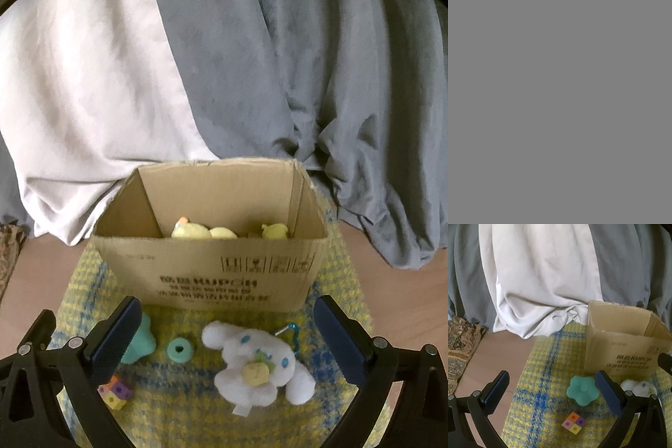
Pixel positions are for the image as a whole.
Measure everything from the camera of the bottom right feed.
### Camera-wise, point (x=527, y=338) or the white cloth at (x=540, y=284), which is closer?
the white cloth at (x=540, y=284)

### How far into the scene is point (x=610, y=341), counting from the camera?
about 7.2in

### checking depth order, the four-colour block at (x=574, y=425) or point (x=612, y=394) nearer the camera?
point (x=612, y=394)

